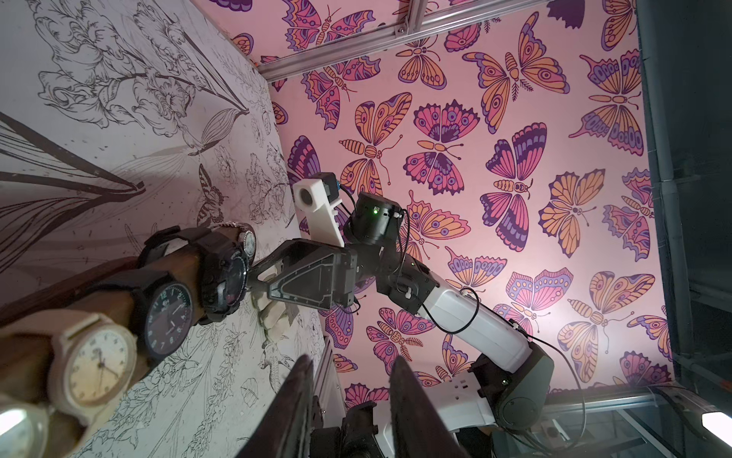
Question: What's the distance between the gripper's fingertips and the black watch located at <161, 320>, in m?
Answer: 0.115

